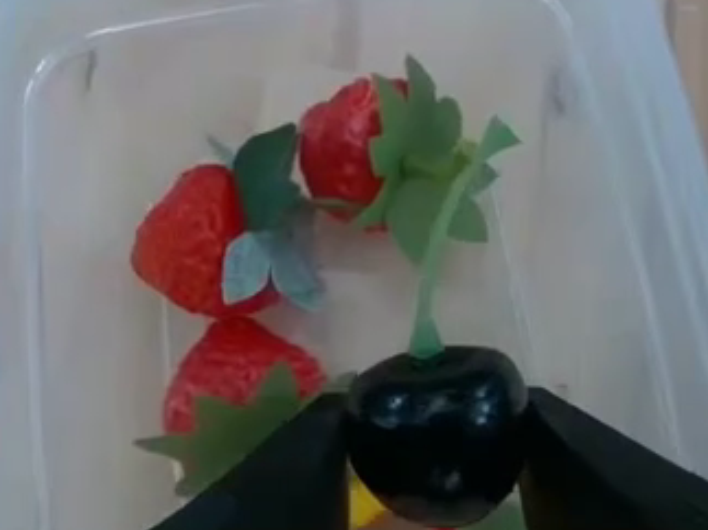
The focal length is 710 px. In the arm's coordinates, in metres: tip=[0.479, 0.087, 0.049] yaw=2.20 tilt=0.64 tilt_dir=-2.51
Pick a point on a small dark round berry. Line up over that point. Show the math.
Small dark round berry: at (437, 430)
Spot straight below the gripper: (429, 422)
Offset right in the image ≈ -0.001 m
Offset up in the image ≈ -0.003 m
Image right, in the arm's axes = (cos(yaw), sin(yaw)) = (cos(2.20), sin(2.20)) = (-0.589, 0.808)
Image up, in the arm's axes = (-sin(yaw), cos(yaw)) = (-0.808, -0.589)
Move = offset right × image right + offset up × image up = -0.001 × (-0.589, 0.808) + (-0.003) × (-0.808, -0.589) = (0.003, 0.001) m
Goal = tip + move = (0.479, 0.087) + (0.003, 0.001) = (0.482, 0.088) m
Distance to move = √(0.003² + 0.001²) = 0.003 m
Lined up before moving (within 0.02 m)? 0.003 < 0.02, so yes
